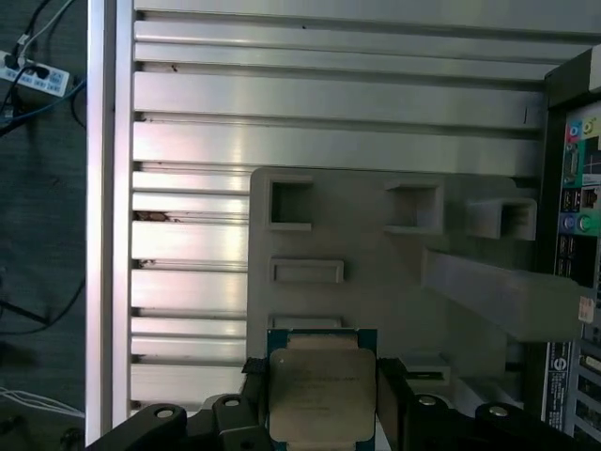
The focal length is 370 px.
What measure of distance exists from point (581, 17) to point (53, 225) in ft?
4.203

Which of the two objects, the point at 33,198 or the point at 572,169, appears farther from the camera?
the point at 33,198

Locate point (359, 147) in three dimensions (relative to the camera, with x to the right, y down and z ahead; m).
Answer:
(0.048, -0.067, 0.302)

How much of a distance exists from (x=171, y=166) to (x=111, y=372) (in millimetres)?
180

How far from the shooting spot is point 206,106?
29.7cm

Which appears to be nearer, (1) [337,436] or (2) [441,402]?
(2) [441,402]

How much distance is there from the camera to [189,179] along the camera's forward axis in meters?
0.301

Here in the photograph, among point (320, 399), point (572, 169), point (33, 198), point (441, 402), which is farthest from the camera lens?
point (33, 198)

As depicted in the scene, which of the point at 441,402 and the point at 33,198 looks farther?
the point at 33,198

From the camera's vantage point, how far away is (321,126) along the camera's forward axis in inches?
11.88

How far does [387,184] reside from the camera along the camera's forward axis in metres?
0.288

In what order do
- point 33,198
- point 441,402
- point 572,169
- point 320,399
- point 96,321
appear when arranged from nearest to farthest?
point 441,402 < point 320,399 < point 572,169 < point 96,321 < point 33,198

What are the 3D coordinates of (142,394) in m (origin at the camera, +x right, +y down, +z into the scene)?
(-0.133, 0.138, 0.310)

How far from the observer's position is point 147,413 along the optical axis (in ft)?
0.324

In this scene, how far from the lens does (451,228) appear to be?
0.303 meters

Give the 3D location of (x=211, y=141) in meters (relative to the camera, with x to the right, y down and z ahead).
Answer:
(-0.071, -0.071, 0.299)

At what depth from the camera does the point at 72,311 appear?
113.0 centimetres

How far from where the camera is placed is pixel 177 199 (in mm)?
302

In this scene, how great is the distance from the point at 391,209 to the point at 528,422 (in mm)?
215

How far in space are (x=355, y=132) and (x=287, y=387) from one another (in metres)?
0.217

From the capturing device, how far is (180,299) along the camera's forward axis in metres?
0.305

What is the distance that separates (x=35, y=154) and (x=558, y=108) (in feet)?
4.224

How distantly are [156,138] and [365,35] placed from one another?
18.8 centimetres
